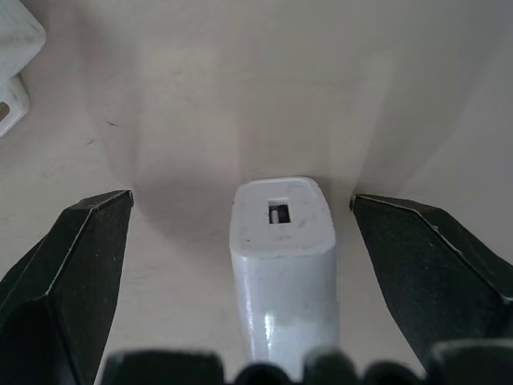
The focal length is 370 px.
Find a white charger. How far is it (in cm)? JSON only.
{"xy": [283, 253], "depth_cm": 7.9}
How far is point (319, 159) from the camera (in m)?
0.101
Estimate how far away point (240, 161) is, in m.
0.103
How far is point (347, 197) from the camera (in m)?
0.106
